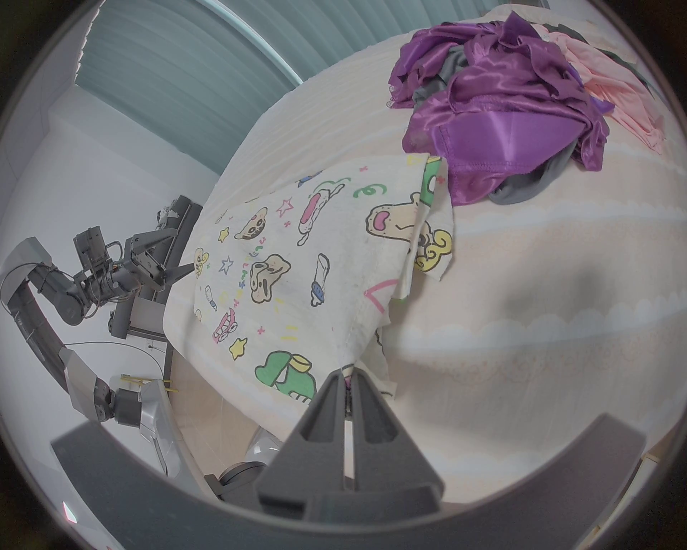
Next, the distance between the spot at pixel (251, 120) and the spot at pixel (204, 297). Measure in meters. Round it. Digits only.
2.04
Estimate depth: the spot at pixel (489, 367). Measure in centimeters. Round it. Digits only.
8
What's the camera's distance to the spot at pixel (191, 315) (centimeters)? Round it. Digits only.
32
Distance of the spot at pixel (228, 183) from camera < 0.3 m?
No.
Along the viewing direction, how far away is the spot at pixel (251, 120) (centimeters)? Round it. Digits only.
135
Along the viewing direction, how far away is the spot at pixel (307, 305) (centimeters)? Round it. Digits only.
12
